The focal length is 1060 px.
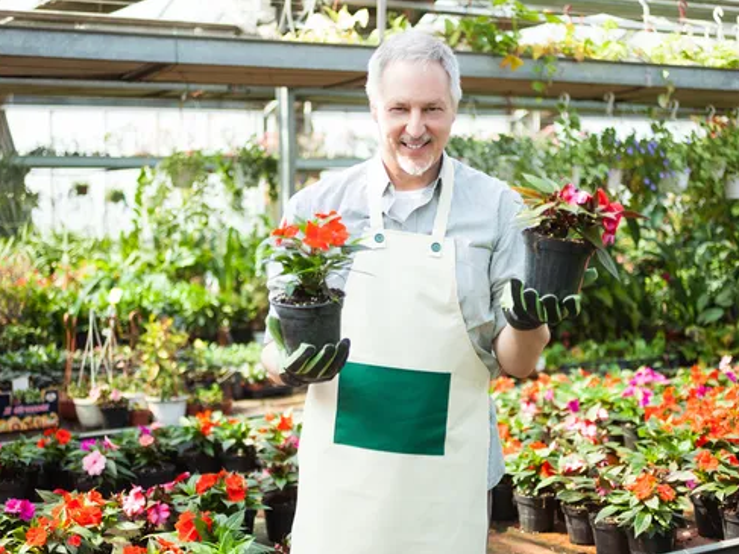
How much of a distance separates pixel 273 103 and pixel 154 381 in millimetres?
3113

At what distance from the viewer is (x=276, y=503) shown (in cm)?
373

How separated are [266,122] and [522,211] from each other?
21.2 ft

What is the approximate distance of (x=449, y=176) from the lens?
2142mm

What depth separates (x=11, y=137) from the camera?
708 cm

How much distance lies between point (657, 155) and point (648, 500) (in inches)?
159

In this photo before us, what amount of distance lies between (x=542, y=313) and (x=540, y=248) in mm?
122

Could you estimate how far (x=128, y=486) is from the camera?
4.04m

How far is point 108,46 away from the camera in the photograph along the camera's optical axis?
4.96 m

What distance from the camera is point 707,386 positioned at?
5716 mm

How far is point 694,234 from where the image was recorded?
7859mm

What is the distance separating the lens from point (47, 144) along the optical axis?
733cm

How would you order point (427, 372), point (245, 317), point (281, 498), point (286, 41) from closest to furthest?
point (427, 372) < point (281, 498) < point (286, 41) < point (245, 317)

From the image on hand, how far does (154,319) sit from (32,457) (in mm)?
2471

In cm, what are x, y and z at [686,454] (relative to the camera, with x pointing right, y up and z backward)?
(119, -67, -397)

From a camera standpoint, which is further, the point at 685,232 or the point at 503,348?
the point at 685,232

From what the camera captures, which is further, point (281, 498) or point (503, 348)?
point (281, 498)

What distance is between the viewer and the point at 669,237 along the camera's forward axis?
8.29 meters

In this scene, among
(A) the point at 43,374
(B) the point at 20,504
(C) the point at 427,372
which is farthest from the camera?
(A) the point at 43,374

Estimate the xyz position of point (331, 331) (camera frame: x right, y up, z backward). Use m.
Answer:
(-0.07, -0.10, -1.94)

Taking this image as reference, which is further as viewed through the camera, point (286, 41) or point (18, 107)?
point (18, 107)

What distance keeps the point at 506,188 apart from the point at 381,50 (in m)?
0.41

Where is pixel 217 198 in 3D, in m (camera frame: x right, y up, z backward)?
(-1.18, 0.61, -8.19)
